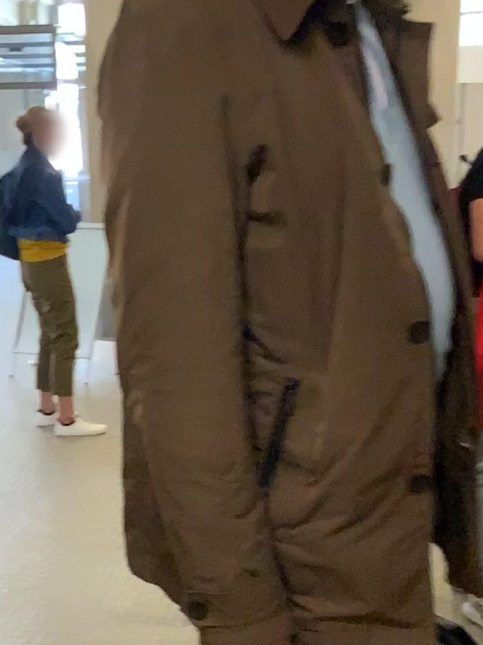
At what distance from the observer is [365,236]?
1.21 meters

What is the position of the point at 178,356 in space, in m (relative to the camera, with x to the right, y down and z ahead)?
(-0.07, 0.04, 1.15)

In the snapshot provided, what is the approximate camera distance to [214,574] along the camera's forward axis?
1166mm

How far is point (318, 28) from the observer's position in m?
1.25

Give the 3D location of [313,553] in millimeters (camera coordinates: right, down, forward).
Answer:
(81, 260, 1231)

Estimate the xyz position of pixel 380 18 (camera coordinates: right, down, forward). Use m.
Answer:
(0.16, -0.35, 1.33)

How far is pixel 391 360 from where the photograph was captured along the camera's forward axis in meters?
1.21

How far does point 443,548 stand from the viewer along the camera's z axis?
1.38 m

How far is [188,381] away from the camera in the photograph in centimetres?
115

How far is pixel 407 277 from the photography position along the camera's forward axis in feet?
4.00

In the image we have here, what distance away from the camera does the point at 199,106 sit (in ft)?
3.76

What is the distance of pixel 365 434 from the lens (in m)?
1.21
